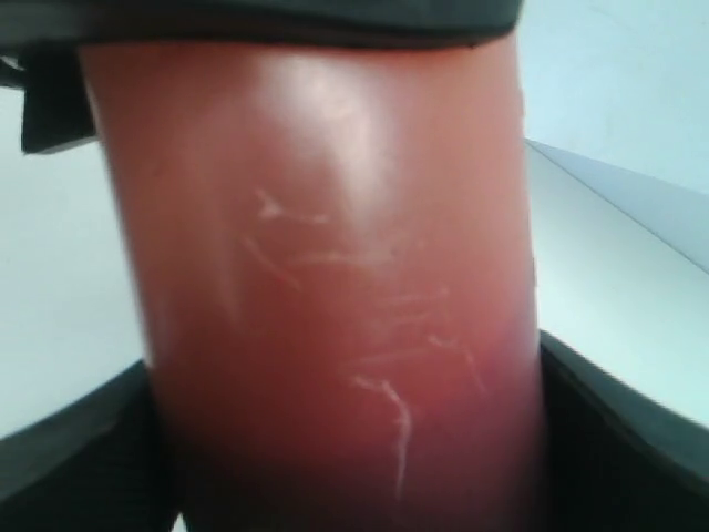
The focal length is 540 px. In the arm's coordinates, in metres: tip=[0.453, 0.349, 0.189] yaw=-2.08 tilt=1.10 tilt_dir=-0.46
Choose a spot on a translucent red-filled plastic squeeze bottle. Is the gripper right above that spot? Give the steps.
Translucent red-filled plastic squeeze bottle: at (316, 416)
Spot straight below the gripper: (360, 397)
Offset right in the picture ≈ -0.005 m
Offset up in the picture ≈ -0.022 m
Picture right, in the arm's axes = (cos(yaw), sin(yaw)) = (cos(-2.08), sin(-2.08)) = (-0.487, -0.873)
Picture up, in the arm's axes = (-sin(yaw), cos(yaw)) = (0.873, -0.487)
Move = offset right * picture right + offset up * picture up = -0.005 * (-0.487, -0.873) + (-0.022) * (0.873, -0.487) = (-0.017, 0.015) m
Target = tip + move = (0.453, 0.349) + (-0.017, 0.015) = (0.436, 0.364) m
Distance to move = sqrt((-0.017)^2 + 0.015^2) = 0.023 m
Lined up (within 0.02 m)? 0.023 >= 0.02, so no
